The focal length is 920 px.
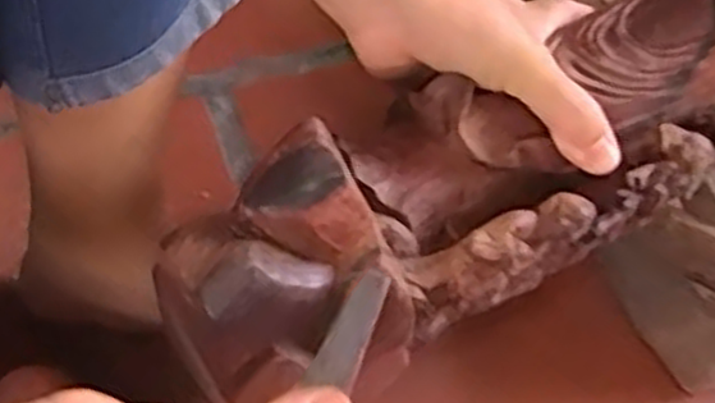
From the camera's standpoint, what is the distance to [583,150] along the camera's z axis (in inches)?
15.88

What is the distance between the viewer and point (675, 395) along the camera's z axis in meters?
0.56

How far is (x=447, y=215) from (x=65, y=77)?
0.18 metres

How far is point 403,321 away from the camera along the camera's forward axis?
15.12 inches

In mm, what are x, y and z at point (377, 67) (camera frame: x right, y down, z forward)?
(8, -60, 417)

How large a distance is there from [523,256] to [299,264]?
3.66 inches

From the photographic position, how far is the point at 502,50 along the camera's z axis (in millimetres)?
387

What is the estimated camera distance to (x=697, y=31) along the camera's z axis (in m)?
0.43

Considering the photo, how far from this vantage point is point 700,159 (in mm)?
421

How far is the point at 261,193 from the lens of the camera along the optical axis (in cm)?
35.0

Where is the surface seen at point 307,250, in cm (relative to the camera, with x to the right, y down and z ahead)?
(-2.1, 1.9, 36.1)

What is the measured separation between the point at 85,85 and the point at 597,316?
36.3 cm

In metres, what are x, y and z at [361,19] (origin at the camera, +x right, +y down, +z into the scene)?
(0.000, -0.077, 0.392)

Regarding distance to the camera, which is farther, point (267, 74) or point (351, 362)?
point (267, 74)

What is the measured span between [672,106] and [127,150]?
9.36 inches

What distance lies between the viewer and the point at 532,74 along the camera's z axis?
39.2cm

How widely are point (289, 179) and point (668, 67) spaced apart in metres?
0.18

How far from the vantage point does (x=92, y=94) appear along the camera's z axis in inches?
12.76

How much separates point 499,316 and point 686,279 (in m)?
0.11
